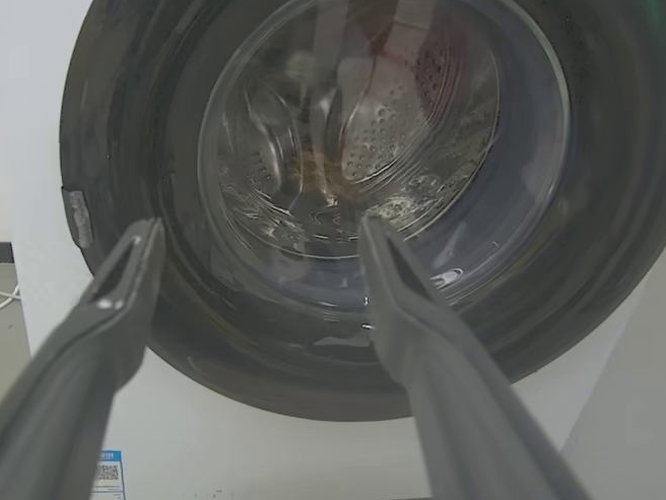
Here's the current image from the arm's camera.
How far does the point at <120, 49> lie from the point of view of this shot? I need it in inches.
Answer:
Maybe 12.3 inches.
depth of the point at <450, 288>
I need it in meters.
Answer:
Roughly 0.510 meters.
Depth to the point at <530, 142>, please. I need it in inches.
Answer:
17.6 inches, roughly.
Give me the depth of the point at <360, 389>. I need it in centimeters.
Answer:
It's roughly 51.3 centimeters from the lens.
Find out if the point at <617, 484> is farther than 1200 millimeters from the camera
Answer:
no
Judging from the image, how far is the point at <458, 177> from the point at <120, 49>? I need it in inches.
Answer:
About 12.8 inches, straight-line.
